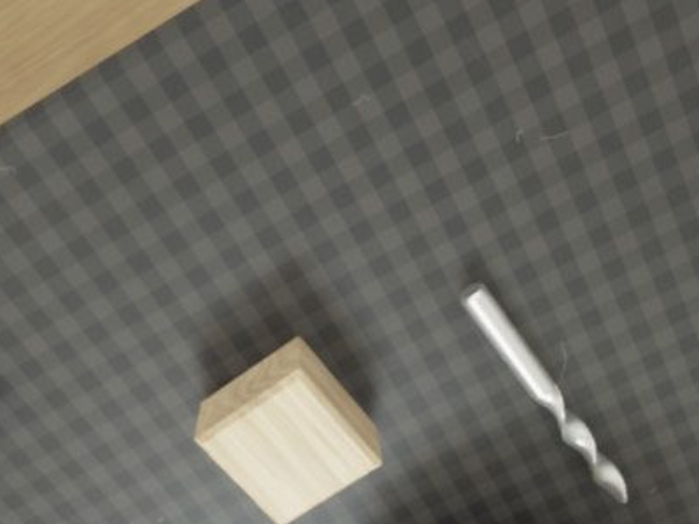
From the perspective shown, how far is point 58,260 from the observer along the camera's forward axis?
0.495ft

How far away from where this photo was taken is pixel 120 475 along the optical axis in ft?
0.556

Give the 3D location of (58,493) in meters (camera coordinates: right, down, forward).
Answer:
(-0.066, 0.053, 0.170)

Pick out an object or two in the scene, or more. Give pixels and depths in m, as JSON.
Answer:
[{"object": "block", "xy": [288, 433], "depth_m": 0.149}]

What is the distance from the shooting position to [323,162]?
5.83 inches

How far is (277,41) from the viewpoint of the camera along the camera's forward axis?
14.0 cm

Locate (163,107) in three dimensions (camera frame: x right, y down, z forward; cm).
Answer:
(-3.4, -2.8, 14.3)

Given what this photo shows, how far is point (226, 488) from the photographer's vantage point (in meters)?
0.173

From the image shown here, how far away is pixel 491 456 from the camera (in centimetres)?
17.5

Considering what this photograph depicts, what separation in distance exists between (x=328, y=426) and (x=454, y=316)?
36 mm

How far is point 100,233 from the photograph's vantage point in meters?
0.150

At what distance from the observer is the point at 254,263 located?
0.154 metres
